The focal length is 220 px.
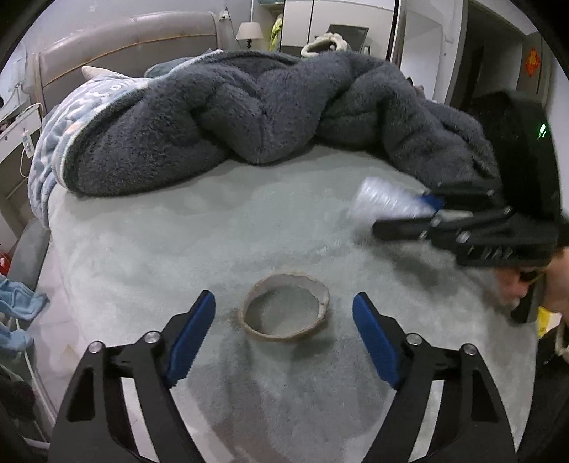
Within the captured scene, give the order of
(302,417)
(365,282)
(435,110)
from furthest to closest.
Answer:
(435,110), (365,282), (302,417)

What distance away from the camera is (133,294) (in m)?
0.142

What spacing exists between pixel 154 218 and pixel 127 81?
74.5cm

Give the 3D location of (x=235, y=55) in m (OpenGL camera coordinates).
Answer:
(-0.087, 0.332, -0.294)

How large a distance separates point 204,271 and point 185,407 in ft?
0.342

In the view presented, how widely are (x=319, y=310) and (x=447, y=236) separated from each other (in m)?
0.096

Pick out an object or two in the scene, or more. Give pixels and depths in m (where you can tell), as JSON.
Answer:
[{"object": "cardboard ring", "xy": [286, 308]}, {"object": "bed", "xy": [177, 249], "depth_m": 0.173}]

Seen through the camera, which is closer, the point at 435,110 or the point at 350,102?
the point at 350,102

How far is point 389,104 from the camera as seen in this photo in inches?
8.91

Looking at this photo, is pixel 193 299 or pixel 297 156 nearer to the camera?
pixel 193 299

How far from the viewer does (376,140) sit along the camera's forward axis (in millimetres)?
298

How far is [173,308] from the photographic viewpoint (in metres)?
0.139

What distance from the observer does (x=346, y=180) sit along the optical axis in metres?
0.258

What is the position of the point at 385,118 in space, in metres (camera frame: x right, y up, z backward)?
(0.143, 0.163, -0.248)

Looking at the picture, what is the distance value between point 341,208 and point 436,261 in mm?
115

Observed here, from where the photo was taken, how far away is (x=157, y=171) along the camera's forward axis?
0.676 feet

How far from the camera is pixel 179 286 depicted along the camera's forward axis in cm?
15.0

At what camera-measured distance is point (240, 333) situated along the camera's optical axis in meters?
0.133
